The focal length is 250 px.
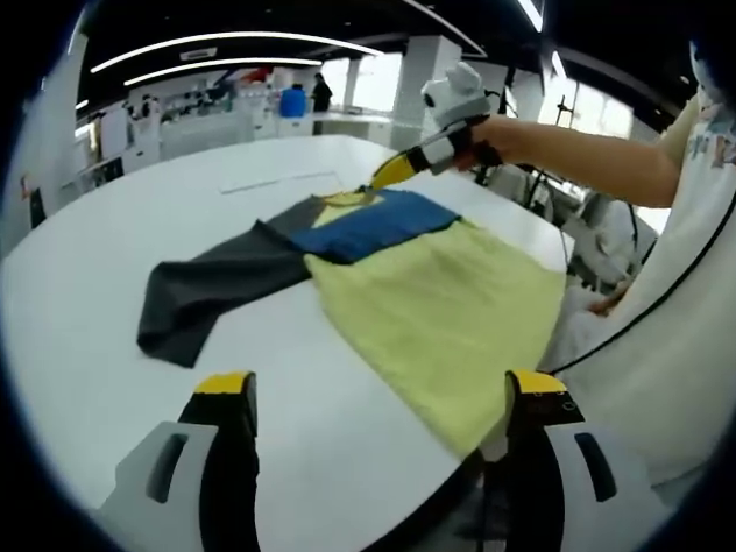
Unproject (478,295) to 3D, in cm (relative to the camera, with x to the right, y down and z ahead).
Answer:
(13.7, 2.4, 28.7)

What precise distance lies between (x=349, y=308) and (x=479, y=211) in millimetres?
443

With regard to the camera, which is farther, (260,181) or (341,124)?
(341,124)

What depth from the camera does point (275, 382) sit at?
175 millimetres

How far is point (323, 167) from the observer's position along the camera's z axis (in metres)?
0.62

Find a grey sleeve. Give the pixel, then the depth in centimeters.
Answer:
(212,287), 23.4 centimeters

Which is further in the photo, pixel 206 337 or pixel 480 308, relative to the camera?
pixel 480 308

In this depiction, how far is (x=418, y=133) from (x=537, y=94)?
2.41 meters

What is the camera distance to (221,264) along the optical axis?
0.26 meters

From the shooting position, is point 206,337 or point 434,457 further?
point 206,337

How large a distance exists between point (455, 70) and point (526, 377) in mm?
309

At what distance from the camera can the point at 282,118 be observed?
2.14 m

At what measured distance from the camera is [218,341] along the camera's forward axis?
191 millimetres

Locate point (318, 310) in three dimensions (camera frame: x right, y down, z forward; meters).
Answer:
(-0.049, 0.034, 0.241)

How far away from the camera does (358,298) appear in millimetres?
255

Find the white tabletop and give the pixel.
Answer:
(101, 276)

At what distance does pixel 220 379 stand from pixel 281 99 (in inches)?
118.44

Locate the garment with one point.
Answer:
(433,301)

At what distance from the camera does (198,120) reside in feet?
2.37

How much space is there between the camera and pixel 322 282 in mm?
262
